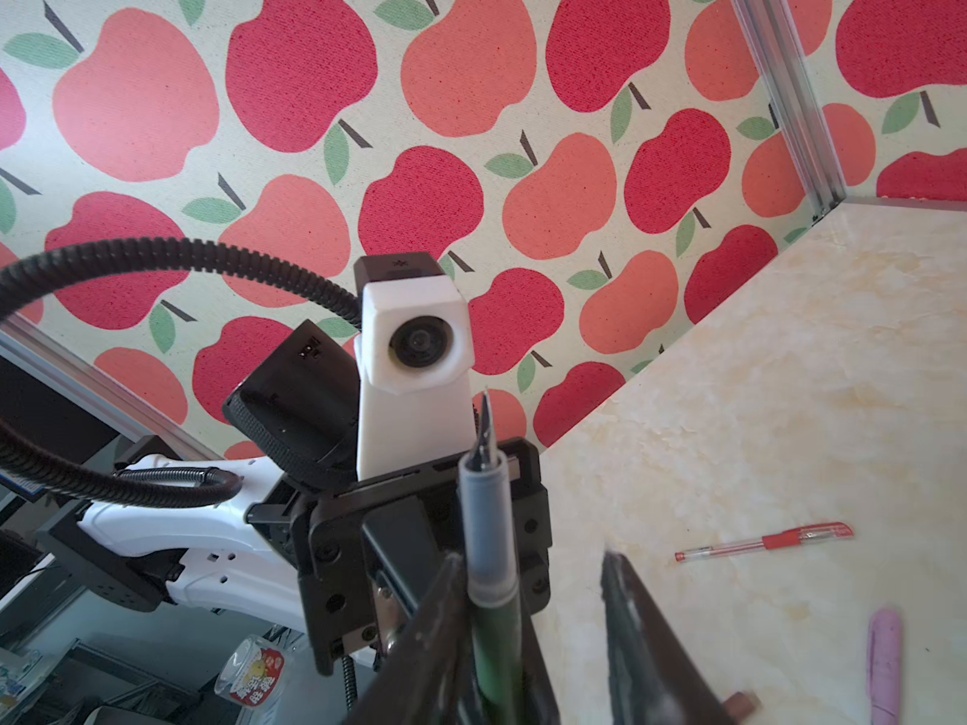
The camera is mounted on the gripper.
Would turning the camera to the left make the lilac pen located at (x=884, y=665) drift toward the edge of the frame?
yes

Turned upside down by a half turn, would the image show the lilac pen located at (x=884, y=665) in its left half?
yes

